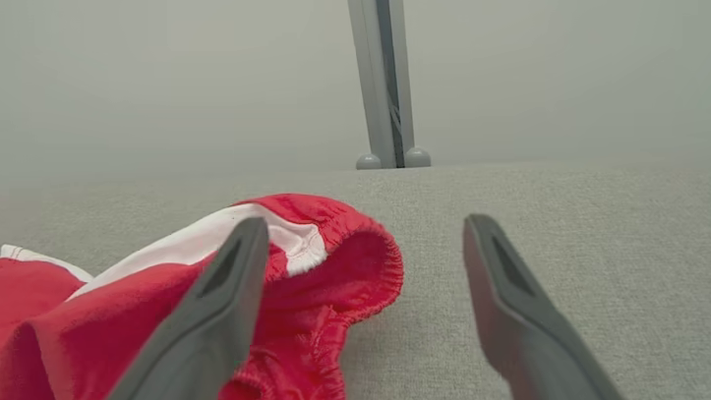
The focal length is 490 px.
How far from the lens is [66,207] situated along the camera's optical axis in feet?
1.485

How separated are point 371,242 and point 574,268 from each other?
136 mm

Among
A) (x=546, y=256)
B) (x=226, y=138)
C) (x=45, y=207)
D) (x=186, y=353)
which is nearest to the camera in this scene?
(x=186, y=353)

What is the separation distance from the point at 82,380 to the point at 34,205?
378mm

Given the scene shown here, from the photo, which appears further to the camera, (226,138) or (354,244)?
(226,138)

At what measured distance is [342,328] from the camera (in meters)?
0.206

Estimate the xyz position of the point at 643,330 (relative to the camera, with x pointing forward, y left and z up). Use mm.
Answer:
(238, -142, -65)

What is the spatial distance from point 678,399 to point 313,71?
0.584m

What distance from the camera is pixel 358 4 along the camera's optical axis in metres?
0.629

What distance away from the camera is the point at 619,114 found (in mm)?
653

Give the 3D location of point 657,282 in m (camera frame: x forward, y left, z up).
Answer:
(0.264, -0.166, -0.045)

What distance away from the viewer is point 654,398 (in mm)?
207

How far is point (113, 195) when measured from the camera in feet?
1.525

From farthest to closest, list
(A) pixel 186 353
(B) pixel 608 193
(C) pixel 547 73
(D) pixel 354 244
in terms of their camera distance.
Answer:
(C) pixel 547 73
(B) pixel 608 193
(D) pixel 354 244
(A) pixel 186 353

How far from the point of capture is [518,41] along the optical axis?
62.6cm

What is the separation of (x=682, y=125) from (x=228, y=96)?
0.641m

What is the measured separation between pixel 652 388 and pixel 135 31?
0.729 metres

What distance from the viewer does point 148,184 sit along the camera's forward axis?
48.4 centimetres

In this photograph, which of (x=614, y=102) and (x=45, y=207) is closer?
(x=45, y=207)

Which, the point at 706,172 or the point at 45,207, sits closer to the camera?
the point at 706,172

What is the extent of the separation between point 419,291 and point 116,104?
26.05 inches

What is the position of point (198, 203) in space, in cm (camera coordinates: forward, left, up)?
(41.5, 13.5, -0.3)

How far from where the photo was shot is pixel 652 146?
0.668 metres
